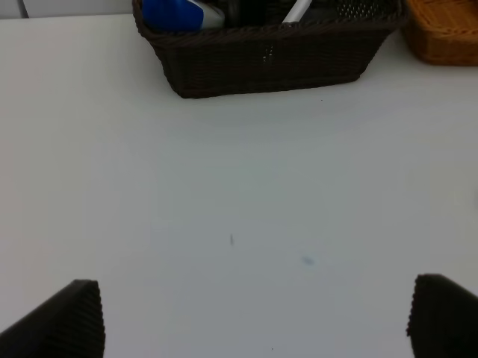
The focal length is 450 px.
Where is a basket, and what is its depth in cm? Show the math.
Pixel: (276, 56)
Endpoints: (154, 48), (378, 48)
Apparent size = 378 - 154 = 224 px
Real size ≈ 25.1 cm
Depth = focal length · real size / apparent size = 450 · 25.1 / 224 = 50.4 cm
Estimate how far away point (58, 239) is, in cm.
41.3
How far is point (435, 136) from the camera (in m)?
0.517
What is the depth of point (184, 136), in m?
0.498
